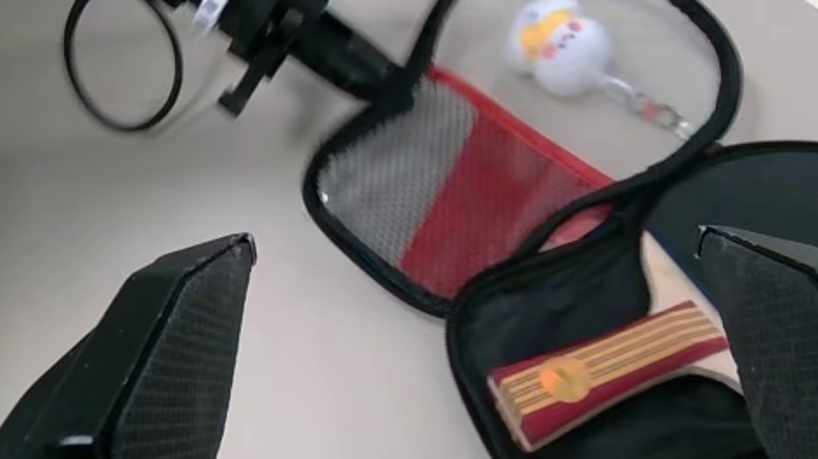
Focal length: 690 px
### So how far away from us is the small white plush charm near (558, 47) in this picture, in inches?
15.3 in

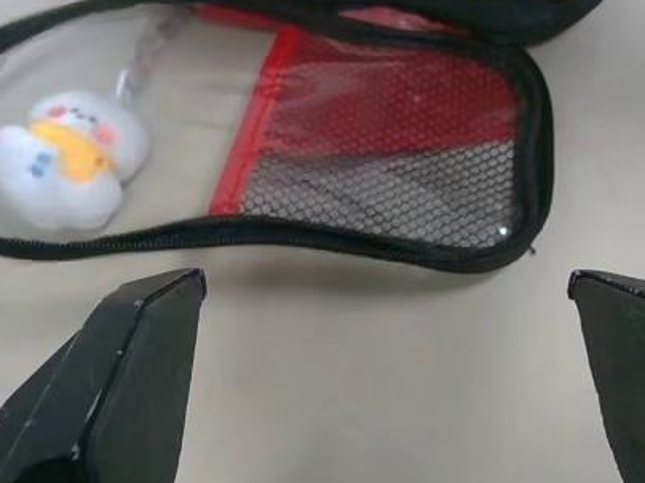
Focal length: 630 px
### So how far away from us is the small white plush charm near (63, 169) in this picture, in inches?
8.3 in

